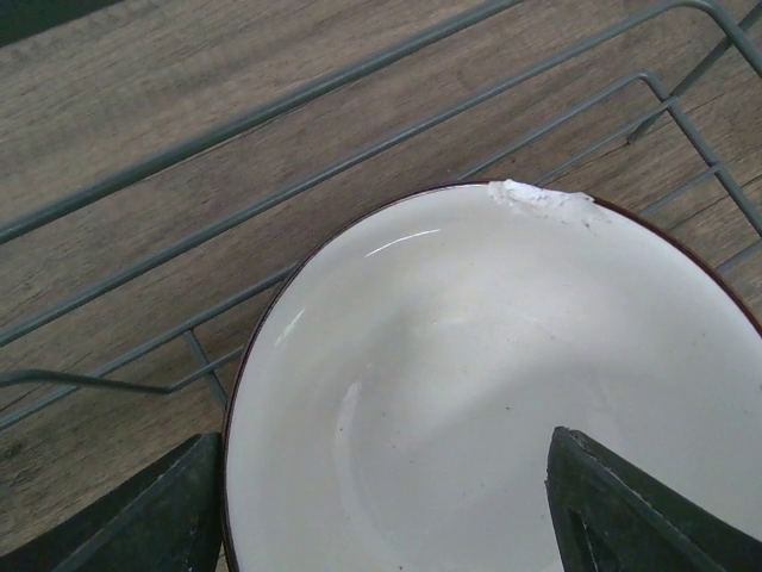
Prompt: Camera-to-pale plate located at (x=478, y=318) range? Round it. Write numbers in words.
Response: Twelve centimetres.

Prompt: Looking at the image, is the pale plate located at (x=478, y=318) situated on the gripper's left or right?
Response: Right.

Prompt: Align with the rack located at (x=668, y=100): left or right?
Response: Right.

Prompt: Does the TCP fall short of the rack located at (x=668, y=100) after 20 centimetres along its heading? (Y/N)
Response: N.

